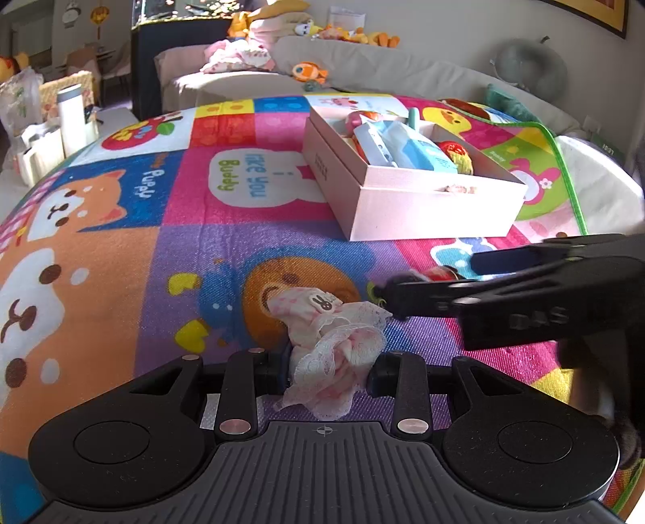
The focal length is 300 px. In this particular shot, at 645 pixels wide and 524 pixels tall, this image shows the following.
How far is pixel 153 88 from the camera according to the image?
167.4 cm

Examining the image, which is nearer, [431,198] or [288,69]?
[431,198]

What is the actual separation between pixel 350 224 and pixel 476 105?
70.1cm

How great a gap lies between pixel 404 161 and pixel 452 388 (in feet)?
0.752

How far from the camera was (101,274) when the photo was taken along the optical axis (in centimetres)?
17.6

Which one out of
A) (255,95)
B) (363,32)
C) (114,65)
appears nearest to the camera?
(255,95)

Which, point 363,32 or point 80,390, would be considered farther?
point 363,32

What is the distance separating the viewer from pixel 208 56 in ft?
5.293

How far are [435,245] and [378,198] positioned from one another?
80 millimetres

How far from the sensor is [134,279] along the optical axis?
0.594 feet

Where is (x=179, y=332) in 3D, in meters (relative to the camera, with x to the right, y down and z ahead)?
(-0.083, 0.039, 0.159)

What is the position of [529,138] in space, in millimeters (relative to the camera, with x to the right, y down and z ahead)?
(388, -239, 430)

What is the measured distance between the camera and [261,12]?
151.9 cm

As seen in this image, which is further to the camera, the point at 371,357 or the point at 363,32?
the point at 363,32

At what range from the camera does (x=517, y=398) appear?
6.3cm

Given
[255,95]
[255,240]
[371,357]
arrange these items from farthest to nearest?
[255,95] → [255,240] → [371,357]

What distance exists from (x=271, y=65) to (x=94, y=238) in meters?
1.897

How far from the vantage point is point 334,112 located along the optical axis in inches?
13.46

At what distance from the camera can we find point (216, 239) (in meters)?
0.227

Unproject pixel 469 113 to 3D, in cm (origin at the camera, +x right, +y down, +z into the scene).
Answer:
(34.1, -35.5, 57.4)

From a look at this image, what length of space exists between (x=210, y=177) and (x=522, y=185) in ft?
1.093

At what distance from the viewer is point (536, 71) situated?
773 mm

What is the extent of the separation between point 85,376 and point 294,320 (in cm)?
12.7
